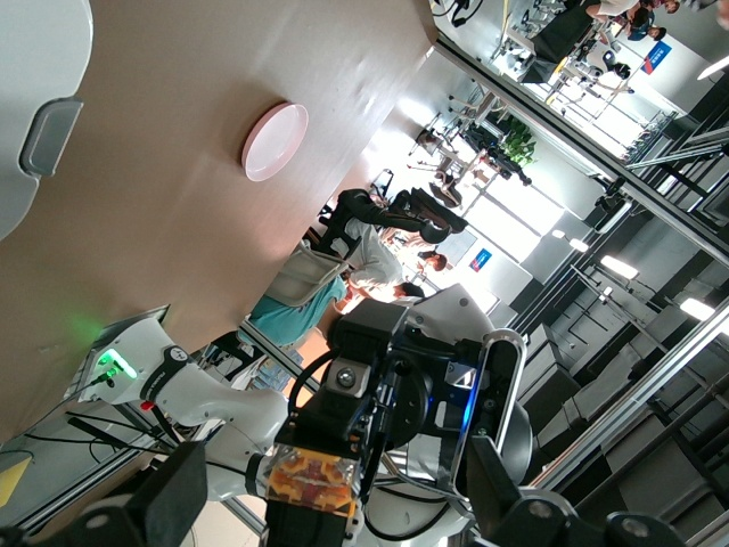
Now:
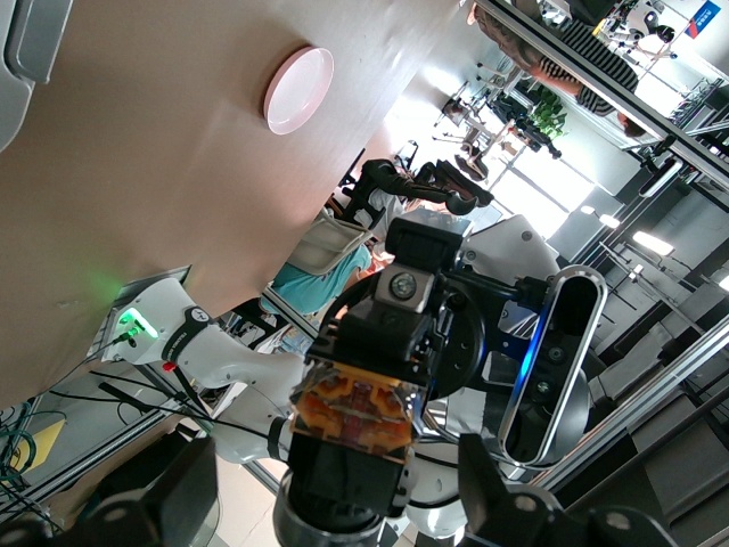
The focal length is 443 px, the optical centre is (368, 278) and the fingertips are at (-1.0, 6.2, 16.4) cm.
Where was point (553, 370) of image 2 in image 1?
[488, 418]
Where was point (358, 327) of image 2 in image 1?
[310, 418]
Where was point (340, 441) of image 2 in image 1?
[301, 503]
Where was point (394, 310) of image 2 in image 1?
[339, 398]
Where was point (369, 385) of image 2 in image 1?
[319, 461]
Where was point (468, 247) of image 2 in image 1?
[416, 313]
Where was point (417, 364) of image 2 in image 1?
[354, 441]
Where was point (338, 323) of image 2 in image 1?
[298, 411]
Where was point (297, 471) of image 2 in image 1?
[272, 526]
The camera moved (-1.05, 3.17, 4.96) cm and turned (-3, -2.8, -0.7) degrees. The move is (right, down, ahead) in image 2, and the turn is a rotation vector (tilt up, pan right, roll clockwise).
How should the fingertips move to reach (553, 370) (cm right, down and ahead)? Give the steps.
Same point in image 1: (488, 418)
Lens distortion: small
Without the rotation = (488, 418) rotated by (3, 2.8, 0.7) degrees = (508, 396)
Disparity in x = 508 - 553 = -45 px
Pixels from centre = 508 - 368 = 140 px
Depth = (focal length × move right - pixels from centre × move ahead) / disparity = (443 × (-1.05) - 140 × 4.96) / (-45) = (-465.15 - 694.4) / (-45) = -1159.55 / (-45) = 25.8 cm
Right of the camera = (x - centre x) × depth / focal length = (553 - 368) × 25.8 / 443 = 10.8 cm
Down from the camera = (y - centre y) × depth / focal length = (370 - 278) × 25.8 / 443 = 5.4 cm
From the fingertips = (right, down, depth) - fingertips = (10.8, 5.4, 25.8) - (-1.0, 6.2, 16.4) = (11.8, -0.8, 9.4) cm
Between the fingers? no
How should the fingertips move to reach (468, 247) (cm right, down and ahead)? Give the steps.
Same point in image 1: (416, 313)
Lens distortion: small
Without the rotation = (416, 313) rotated by (3, 2.8, 0.7) degrees = (438, 291)
Disparity in y = 291 - 247 = 44 px
Pixels from centre = 291 - 278 = 13 px
Depth = (focal length × move down - pixels from centre × move ahead) / disparity = (443 × 3.17 - 13 × 4.96) / 44 = (1404.31 - 64.48) / 44 = 1339.83 / 44 = 30.5 cm
Right of the camera = (x - centre x) × depth / focal length = (468 - 368) × 30.5 / 443 = 6.9 cm
Down from the camera = (y - centre y) × depth / focal length = (247 - 278) × 30.5 / 443 = -2.1 cm
From the fingertips = (right, down, depth) - fingertips = (6.9, -2.1, 30.5) - (-1.0, 6.2, 16.4) = (7.9, -8.3, 14.1) cm
Between the fingers? no
